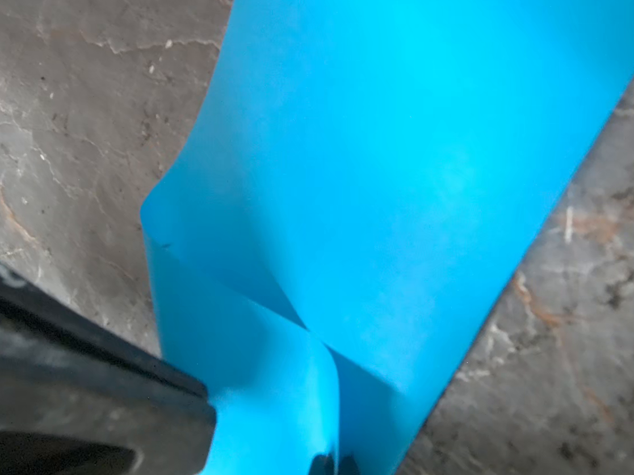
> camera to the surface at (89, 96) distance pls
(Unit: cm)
14.5 cm
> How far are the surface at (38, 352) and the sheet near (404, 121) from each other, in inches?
3.3 in
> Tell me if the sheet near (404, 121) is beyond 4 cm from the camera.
Yes
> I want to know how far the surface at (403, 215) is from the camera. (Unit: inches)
3.6 in
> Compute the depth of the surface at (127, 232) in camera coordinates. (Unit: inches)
5.2 in
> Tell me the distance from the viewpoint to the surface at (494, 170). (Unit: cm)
8.2 cm
